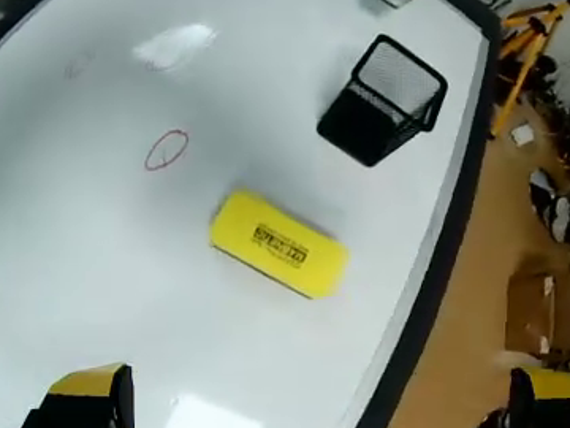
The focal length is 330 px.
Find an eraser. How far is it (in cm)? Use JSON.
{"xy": [277, 244], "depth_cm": 26.3}
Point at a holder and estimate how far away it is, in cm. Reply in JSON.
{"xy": [380, 99], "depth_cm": 24.0}
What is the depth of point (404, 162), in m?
0.357
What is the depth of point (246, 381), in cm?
25.5
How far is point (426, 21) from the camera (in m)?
0.447
